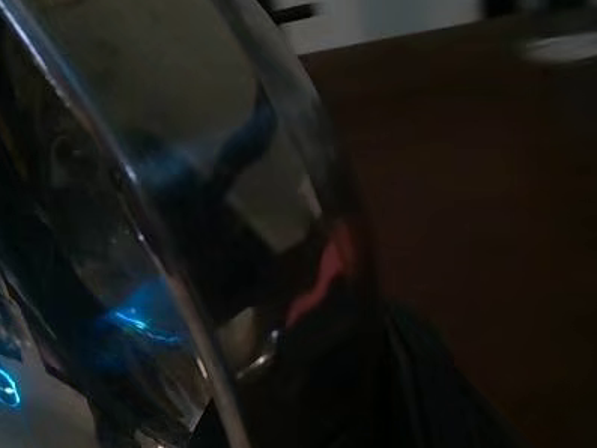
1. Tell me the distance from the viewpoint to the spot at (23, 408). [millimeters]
Around 170 millimeters.
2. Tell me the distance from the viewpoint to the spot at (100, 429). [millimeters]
Around 165 millimeters.
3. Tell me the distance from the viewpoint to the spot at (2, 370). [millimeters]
Around 171 millimeters.
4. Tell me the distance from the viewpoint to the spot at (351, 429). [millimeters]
Around 72 millimeters.
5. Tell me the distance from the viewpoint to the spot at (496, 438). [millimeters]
Around 72 millimeters.
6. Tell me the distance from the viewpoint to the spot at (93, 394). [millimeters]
Around 165 millimeters.
